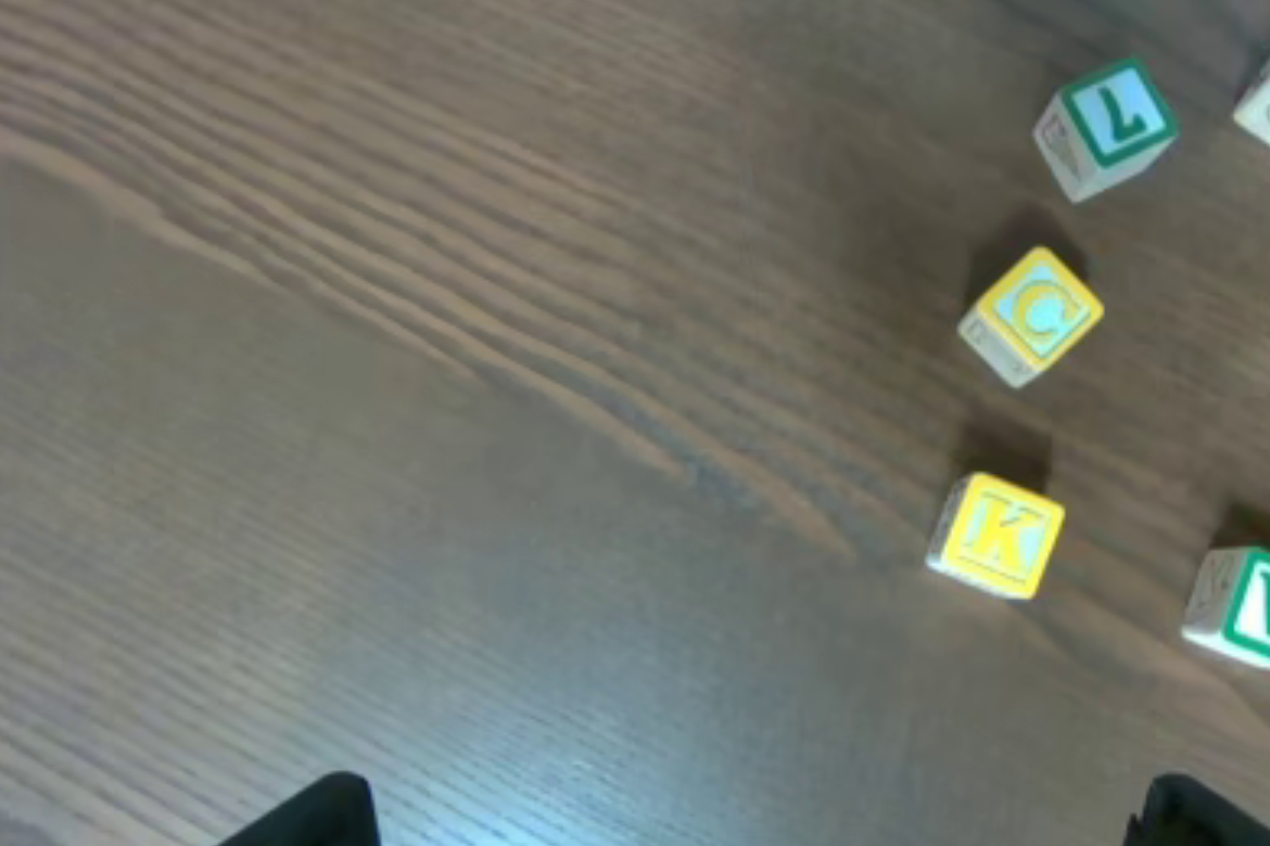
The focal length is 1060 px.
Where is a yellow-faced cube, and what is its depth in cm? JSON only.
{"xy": [994, 532], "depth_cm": 31.9}
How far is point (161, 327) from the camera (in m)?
0.36
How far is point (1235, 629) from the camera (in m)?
0.32
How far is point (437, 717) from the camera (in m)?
0.34
